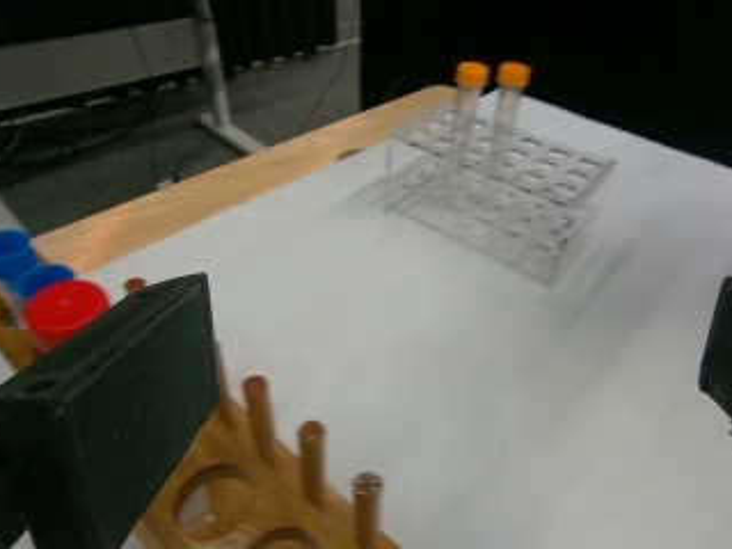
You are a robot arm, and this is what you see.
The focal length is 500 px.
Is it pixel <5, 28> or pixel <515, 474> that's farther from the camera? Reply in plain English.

Looks like pixel <5, 28>.

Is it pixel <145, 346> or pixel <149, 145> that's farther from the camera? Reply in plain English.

Looks like pixel <149, 145>.

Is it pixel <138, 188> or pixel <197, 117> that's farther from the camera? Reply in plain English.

Looks like pixel <197, 117>.

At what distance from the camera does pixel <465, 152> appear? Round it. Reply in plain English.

The camera is 0.4 m from pixel <465, 152>.

